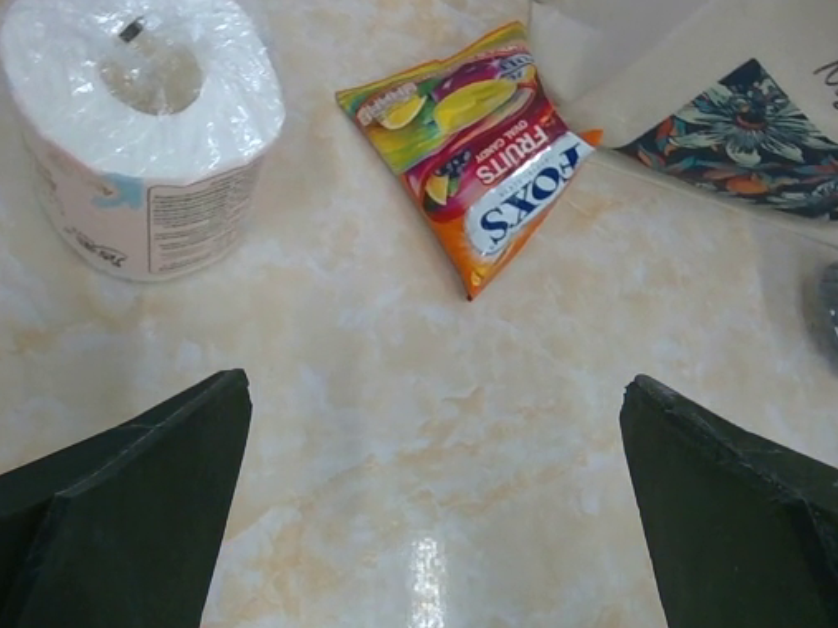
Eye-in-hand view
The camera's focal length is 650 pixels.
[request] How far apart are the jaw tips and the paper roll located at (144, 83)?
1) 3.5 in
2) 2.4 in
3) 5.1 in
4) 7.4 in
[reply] 4) 7.4 in
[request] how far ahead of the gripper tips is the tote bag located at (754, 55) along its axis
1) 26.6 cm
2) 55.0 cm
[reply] 1) 26.6 cm
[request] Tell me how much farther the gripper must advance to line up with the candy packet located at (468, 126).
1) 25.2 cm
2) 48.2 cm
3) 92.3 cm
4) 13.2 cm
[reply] 1) 25.2 cm
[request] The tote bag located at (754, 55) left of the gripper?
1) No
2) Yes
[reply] 1) No
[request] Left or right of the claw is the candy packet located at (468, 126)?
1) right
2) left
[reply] 1) right
